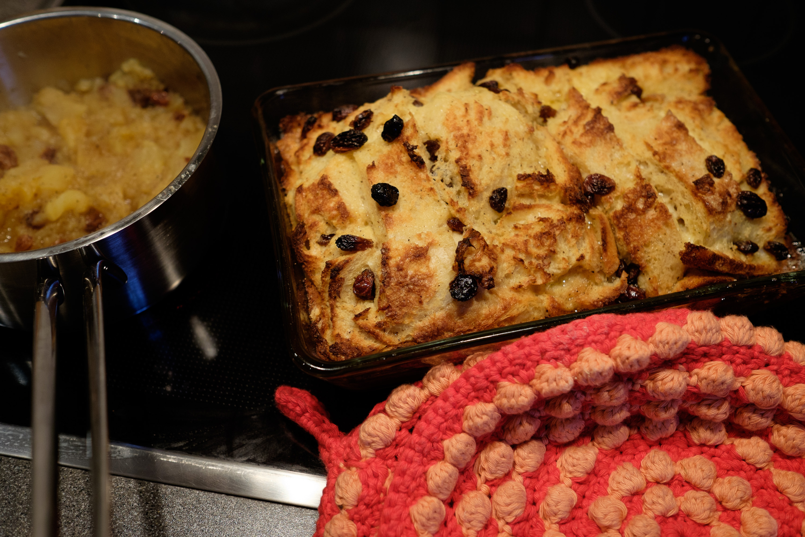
1. I'd like the real length of the custard soaked bread, please. Report lengths in m. Format: JSON
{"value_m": 0.270}
2. How far away does the custard soaked bread sit from the point where this was shot? Report lengths in m. Format: JSON
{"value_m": 0.431}
